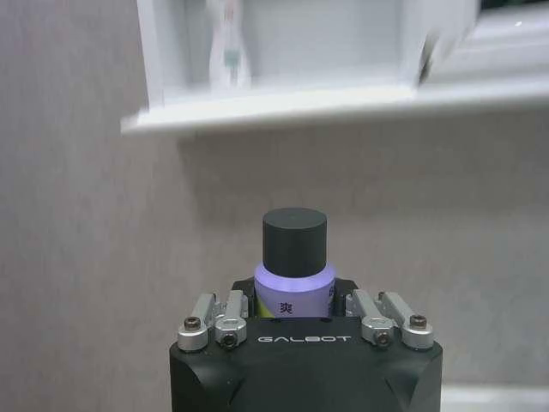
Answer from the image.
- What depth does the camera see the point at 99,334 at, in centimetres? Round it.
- 54 cm
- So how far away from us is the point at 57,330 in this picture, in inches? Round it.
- 22 in
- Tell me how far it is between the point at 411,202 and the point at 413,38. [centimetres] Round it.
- 20 cm
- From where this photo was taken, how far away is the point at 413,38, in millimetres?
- 346 mm
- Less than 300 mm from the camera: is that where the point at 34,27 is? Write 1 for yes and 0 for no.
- 0
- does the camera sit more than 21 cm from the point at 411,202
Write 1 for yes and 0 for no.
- 1
